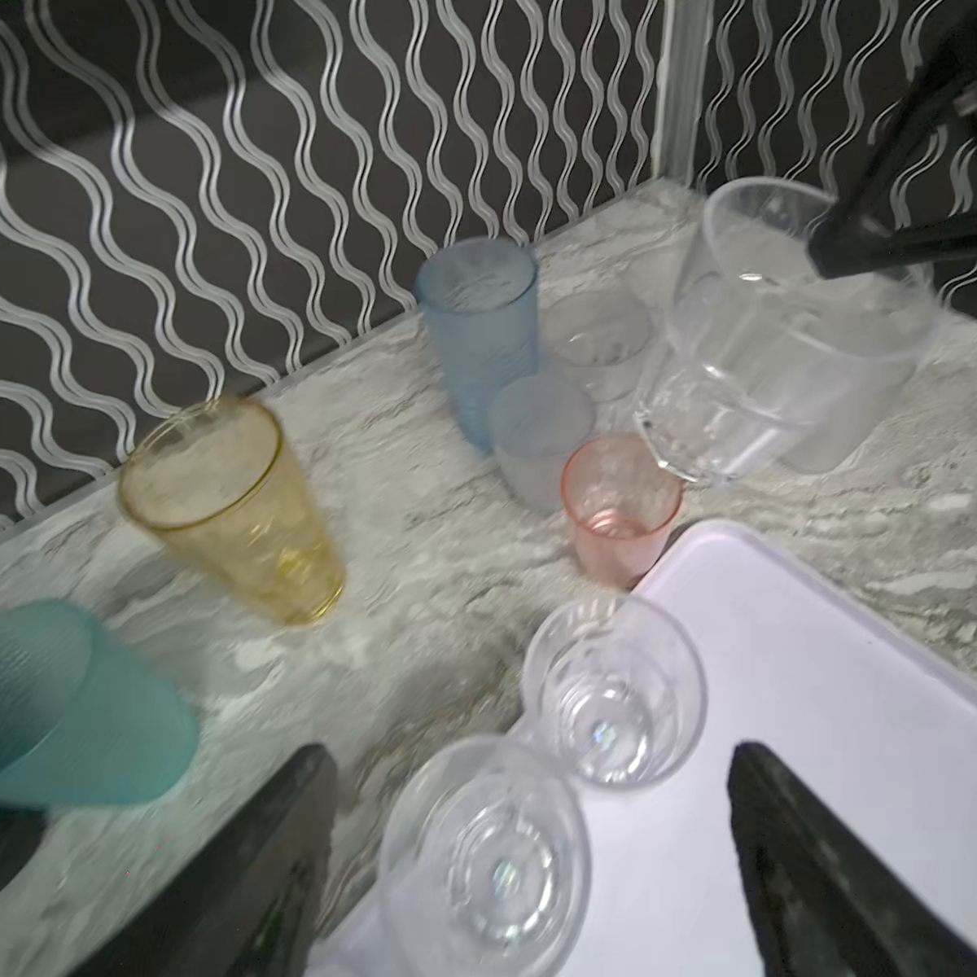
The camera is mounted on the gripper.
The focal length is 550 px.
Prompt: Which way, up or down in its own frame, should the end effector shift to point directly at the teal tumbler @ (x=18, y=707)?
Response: down

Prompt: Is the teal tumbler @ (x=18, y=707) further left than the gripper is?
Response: yes

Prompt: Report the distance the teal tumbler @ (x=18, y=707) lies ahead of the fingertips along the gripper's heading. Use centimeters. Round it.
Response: 13 cm

